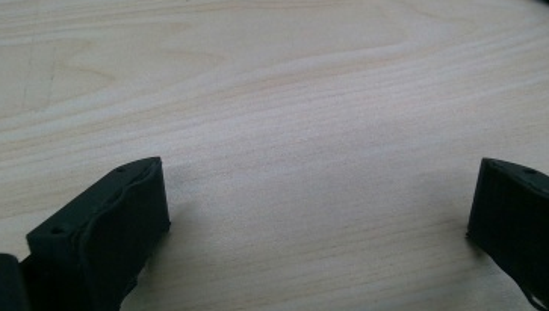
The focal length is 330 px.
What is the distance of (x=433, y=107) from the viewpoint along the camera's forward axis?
115 millimetres

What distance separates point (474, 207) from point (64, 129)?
5.31 inches

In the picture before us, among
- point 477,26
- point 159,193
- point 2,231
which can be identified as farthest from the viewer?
point 477,26

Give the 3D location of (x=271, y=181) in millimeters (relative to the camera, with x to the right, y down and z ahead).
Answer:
(-1, 9, 107)

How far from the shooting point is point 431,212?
99mm

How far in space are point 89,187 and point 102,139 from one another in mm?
50

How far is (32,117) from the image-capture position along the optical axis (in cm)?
12.4

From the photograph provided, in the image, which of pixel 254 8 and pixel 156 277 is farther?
pixel 254 8

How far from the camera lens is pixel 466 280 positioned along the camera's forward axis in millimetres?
90

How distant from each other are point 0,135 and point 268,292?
0.11 meters

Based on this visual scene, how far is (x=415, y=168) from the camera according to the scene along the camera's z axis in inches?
4.15

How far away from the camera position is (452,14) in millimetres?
135

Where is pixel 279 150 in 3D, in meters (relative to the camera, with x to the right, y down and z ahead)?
(0.002, -0.002, 0.111)

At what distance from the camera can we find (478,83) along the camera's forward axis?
0.389 ft

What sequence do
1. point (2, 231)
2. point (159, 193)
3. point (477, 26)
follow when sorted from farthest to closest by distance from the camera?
point (477, 26) > point (2, 231) > point (159, 193)

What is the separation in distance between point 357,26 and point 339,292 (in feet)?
0.34

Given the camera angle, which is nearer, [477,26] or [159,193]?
[159,193]

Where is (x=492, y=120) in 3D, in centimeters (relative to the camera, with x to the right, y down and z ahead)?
(7.7, -1.2, 11.1)

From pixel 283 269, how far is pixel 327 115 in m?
0.05

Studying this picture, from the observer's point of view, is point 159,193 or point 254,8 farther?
point 254,8

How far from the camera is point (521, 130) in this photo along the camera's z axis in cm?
10.9

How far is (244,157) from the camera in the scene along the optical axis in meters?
0.11
